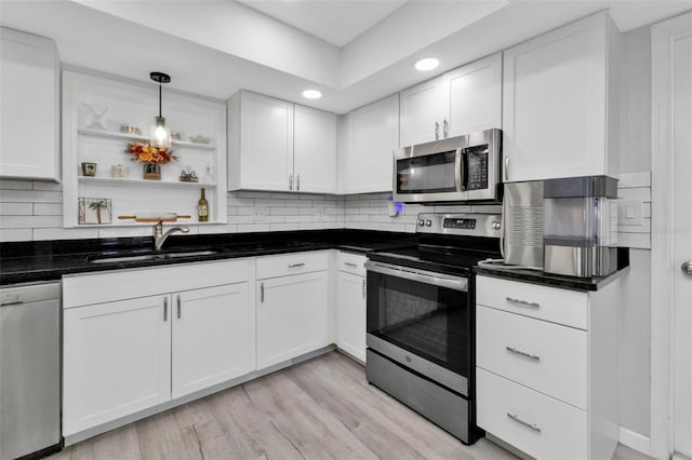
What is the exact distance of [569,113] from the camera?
165cm

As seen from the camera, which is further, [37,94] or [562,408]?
[37,94]

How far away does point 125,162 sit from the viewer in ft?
7.98

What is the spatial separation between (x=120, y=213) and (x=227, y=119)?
115 centimetres

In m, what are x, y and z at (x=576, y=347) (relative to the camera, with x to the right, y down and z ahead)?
(0.99, 0.51, 1.38)

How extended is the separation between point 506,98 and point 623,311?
4.48 feet

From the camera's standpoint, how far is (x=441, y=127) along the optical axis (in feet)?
7.41

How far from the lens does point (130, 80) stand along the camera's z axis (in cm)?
238

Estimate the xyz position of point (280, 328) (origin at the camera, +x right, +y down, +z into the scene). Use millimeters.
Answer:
(-513, 776, 2523)

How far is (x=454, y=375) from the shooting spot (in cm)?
179

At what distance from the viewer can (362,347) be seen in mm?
2551

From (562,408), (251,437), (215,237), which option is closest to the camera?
(562,408)

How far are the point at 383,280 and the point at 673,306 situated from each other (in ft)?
5.01

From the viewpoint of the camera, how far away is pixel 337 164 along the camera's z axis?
10.6 feet

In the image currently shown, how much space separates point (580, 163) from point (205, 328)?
2.40 m

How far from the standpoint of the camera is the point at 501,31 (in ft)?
5.71

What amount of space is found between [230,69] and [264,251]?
129 centimetres

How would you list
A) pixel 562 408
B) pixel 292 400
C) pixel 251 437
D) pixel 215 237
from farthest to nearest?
pixel 215 237, pixel 292 400, pixel 251 437, pixel 562 408

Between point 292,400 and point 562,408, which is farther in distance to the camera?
point 292,400

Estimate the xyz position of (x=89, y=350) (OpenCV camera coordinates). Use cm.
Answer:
(-141, 66, 176)

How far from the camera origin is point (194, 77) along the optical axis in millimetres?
2320

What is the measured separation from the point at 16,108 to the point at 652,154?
3.41m

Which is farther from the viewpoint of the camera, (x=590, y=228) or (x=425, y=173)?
(x=425, y=173)
